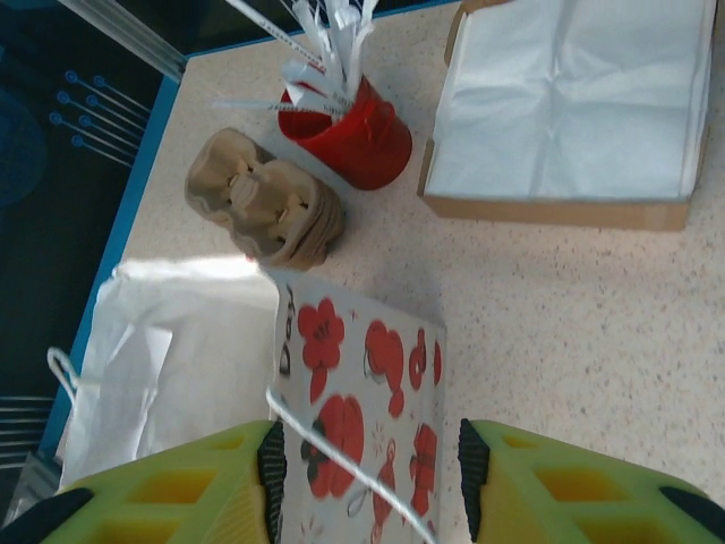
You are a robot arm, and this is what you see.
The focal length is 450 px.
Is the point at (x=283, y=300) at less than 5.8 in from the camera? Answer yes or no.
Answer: no
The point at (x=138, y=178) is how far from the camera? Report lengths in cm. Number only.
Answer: 78.9
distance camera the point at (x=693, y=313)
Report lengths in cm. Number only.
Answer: 32.4
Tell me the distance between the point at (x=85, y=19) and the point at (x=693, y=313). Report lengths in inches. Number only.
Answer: 35.9
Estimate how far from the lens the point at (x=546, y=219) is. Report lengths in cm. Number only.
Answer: 38.2
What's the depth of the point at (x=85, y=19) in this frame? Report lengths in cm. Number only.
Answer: 71.2
